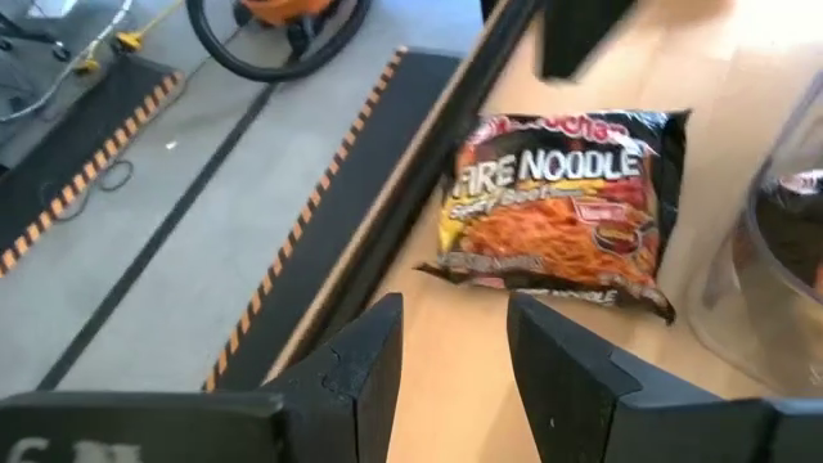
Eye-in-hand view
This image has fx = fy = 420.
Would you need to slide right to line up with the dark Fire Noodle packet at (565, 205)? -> yes
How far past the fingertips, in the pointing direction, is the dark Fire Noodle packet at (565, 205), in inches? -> 4.6 inches more.
